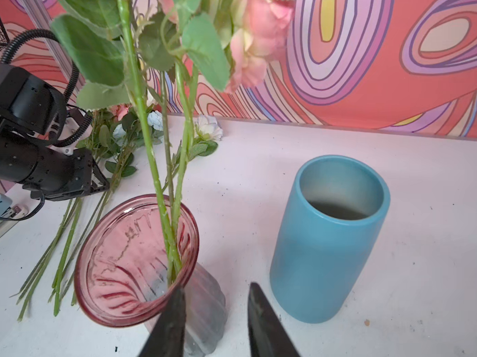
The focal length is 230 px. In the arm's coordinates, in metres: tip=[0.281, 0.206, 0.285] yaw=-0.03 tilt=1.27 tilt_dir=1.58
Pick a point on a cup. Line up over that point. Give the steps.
Cup: pixel (328, 245)
Spot straight below the gripper: below the image
Gap right in the image ~ 0.082 m
Gap up in the image ~ 0.060 m
Image right, in the arm's axes = (cos(yaw), sin(yaw)) = (cos(-0.03), sin(-0.03)) = (1.000, -0.030)
Image up, in the arm's axes = (-sin(yaw), cos(yaw)) = (0.030, 1.000)
Move = gap right * image right + gap up * image up = 0.082 * (1.000, -0.030) + 0.060 * (0.030, 1.000) = (0.084, 0.058) m
New position = tip + move = (0.281, 0.206) + (0.084, 0.058) = (0.365, 0.264) m
Distance to move = sqrt(0.084**2 + 0.058**2) = 0.102 m
Already lined up (within 0.02 m)? 0.102 >= 0.02, so no
